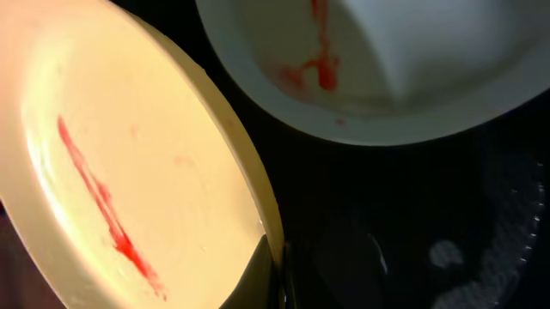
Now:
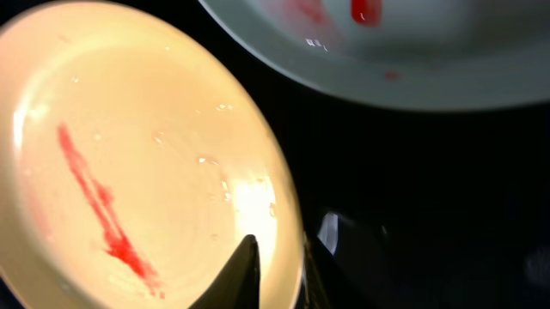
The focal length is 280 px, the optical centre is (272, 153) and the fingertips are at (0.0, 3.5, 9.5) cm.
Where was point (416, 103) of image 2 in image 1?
[357, 140]
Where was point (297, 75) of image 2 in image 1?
[282, 118]
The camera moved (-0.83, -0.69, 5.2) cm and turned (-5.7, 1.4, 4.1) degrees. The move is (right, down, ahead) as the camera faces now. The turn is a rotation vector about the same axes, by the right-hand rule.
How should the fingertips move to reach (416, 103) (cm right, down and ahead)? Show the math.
Same point in image 1: (357, 140)
Lens distortion: small
With the camera's turn undone = (357, 140) rotated by (5.7, -1.4, -4.1) degrees = (348, 106)
Shift in x = 348 − 416 = -68 px
Pixels from centre = 348 − 272 = 76 px
Depth = (focal length × move right − pixels from centre × move ahead) ÷ shift = (280 × (-0.83) − 76 × 5.2) ÷ (-68) = (-232.4 − 395.2) ÷ (-68) = -627.6 ÷ (-68) = 9.2 cm
Right of the camera = (x − centre x) × depth ÷ focal length = (416 − 272) × 9.2 ÷ 280 = 4.7 cm
Down from the camera = (y − centre y) × depth ÷ focal length = (103 − 153) × 9.2 ÷ 280 = -1.6 cm
From the fingertips = (right, down, depth) − fingertips = (4.7, -1.6, 9.2) − (0.0, 3.5, 9.5) = (4.7, -5.1, -0.3) cm
Between the fingers? no
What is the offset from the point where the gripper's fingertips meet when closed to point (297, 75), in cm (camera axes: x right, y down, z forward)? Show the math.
Same point in image 1: (282, 118)
Lens distortion: small
With the camera's turn undone = (282, 118) rotated by (5.7, -1.4, -4.1) degrees = (272, 89)
Shift in x = 272 − 297 = -25 px
Pixels from centre = 272 − 272 = 0 px
Depth = (focal length × move right − pixels from centre × move ahead) ÷ shift = (280 × (-0.83) − 0 × 5.2) ÷ (-25) = (-232.4 − 0) ÷ (-25) = -232.4 ÷ (-25) = 9.3 cm
Right of the camera = (x − centre x) × depth ÷ focal length = (297 − 272) × 9.3 ÷ 280 = 0.8 cm
Down from the camera = (y − centre y) × depth ÷ focal length = (75 − 153) × 9.3 ÷ 280 = -2.6 cm
From the fingertips = (right, down, depth) − fingertips = (0.8, -2.6, 9.3) − (0.0, 3.5, 9.5) = (0.8, -6.1, -0.2) cm
Between the fingers? no
